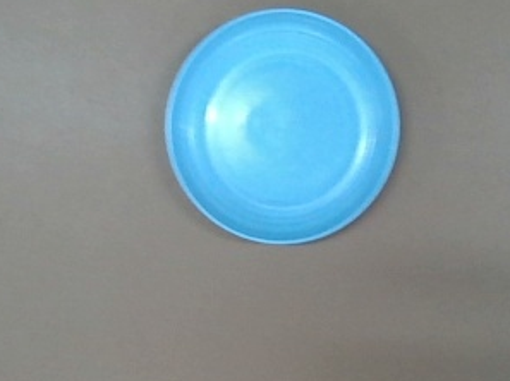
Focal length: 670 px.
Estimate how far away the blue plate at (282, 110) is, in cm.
57.2
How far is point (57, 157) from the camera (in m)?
0.610
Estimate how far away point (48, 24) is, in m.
0.592
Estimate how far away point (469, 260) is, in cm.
61.1
